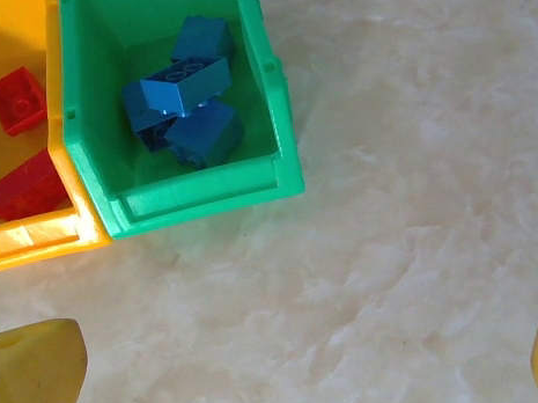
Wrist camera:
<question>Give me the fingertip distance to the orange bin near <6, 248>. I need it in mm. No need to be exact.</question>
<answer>251</answer>
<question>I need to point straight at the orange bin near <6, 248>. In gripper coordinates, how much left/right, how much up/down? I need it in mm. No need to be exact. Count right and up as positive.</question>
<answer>[-179, -86]</answer>
